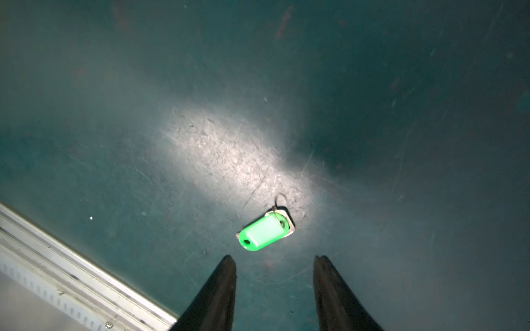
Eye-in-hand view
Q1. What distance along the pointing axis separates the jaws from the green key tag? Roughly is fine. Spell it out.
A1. Fifty-one millimetres.

